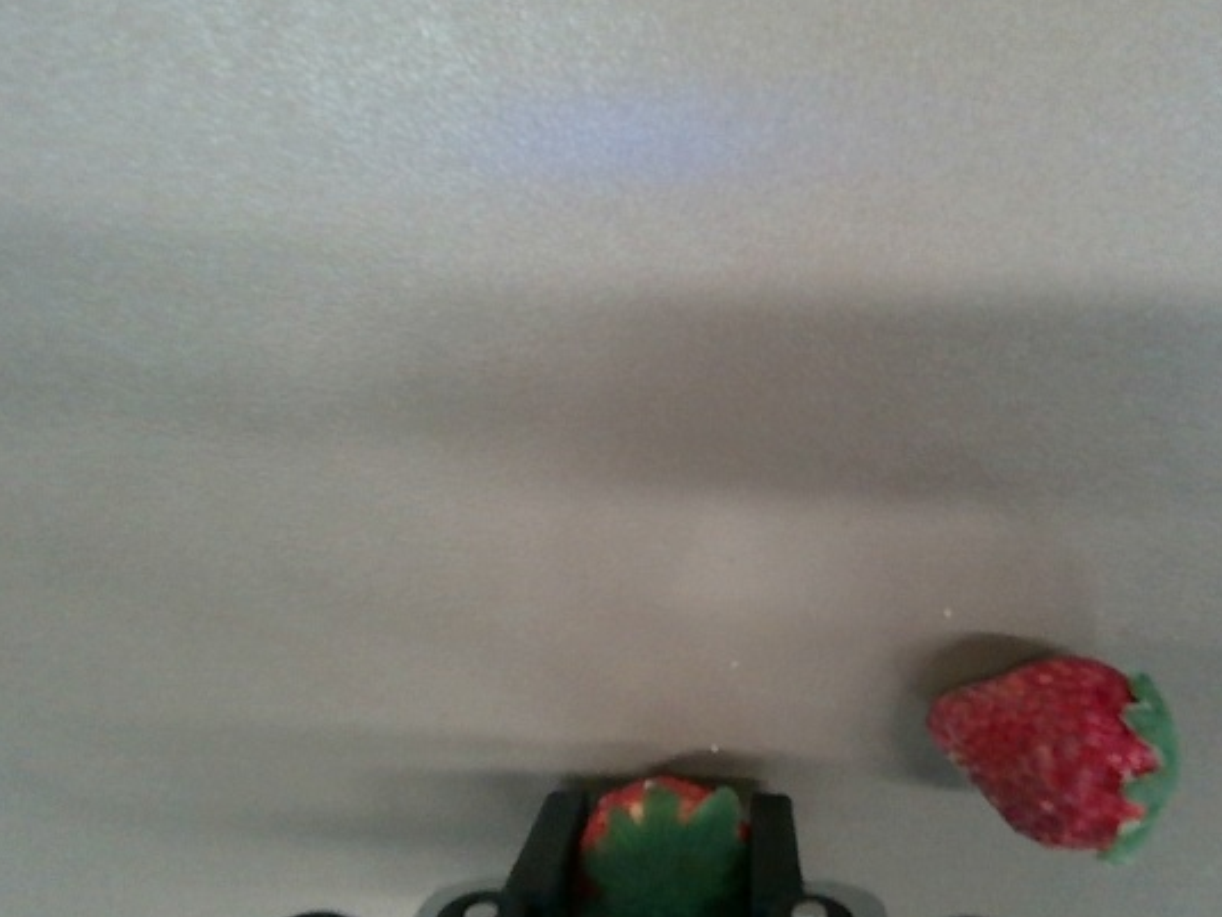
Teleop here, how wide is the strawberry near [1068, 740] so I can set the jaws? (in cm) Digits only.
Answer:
3.7
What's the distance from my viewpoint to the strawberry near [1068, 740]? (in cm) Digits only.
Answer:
12.8
